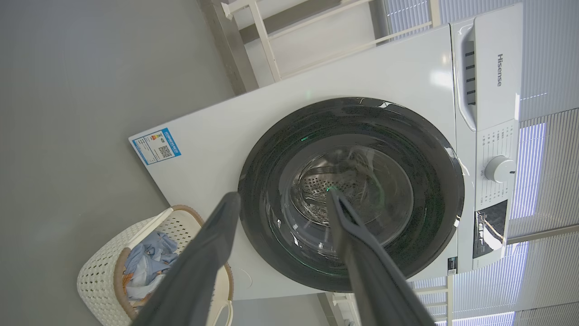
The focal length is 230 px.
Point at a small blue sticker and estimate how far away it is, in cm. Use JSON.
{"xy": [155, 146], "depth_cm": 49.7}
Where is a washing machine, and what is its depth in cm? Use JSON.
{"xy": [389, 126], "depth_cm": 38.2}
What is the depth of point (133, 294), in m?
0.345
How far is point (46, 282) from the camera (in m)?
0.325
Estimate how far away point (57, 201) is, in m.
0.366
